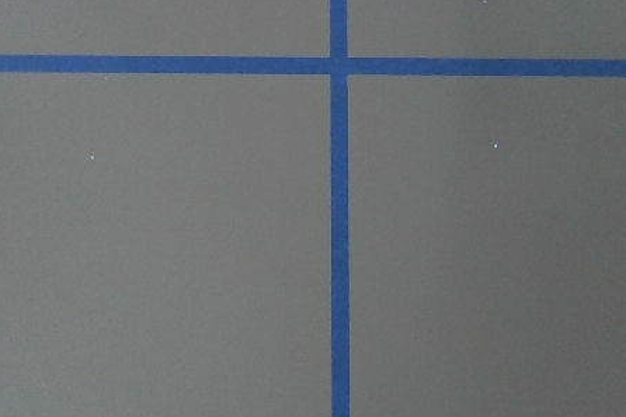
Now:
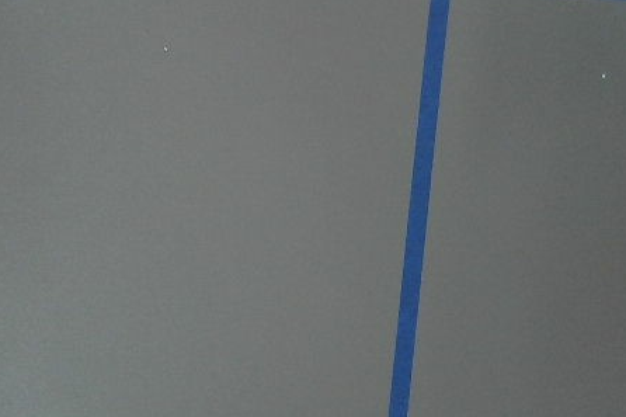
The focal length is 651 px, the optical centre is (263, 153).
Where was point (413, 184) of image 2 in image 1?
[332, 260]
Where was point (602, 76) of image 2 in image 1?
[493, 145]
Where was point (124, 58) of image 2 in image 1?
[55, 169]
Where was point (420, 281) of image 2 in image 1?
[348, 351]
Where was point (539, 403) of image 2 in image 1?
out of view
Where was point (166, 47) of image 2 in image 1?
[93, 155]
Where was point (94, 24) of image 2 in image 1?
[25, 141]
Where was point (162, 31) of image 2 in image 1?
[88, 141]
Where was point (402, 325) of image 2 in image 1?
[336, 395]
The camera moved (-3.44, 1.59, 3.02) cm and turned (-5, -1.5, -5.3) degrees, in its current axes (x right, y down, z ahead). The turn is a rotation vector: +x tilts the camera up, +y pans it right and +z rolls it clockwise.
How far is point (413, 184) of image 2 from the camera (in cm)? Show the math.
Same point in image 1: (332, 260)
Lens distortion: small
Without the rotation = (332, 260) rotated by (5, 1.5, 5.3) degrees = (341, 209)
Shift in x = 341 - 413 = -72 px
Pixels from centre = 341 - 263 = 78 px
Depth = (focal length * move right - pixels from centre * move ahead) / shift = (651 * (-3.44) - 78 * 3.02) / (-72) = (-2239.44 - 235.56) / (-72) = -2475 / (-72) = 34.4 cm
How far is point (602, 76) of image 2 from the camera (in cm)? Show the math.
Same point in image 1: (493, 145)
Lens distortion: small
Without the rotation = (493, 145) rotated by (5, 1.5, 5.3) degrees = (516, 110)
Shift in x = 516 - 602 = -86 px
Pixels from centre = 516 - 263 = 253 px
Depth = (focal length * move right - pixels from centre * move ahead) / shift = (651 * (-3.44) - 253 * 3.02) / (-86) = (-2239.44 - 764.06) / (-86) = -3003.5 / (-86) = 34.9 cm
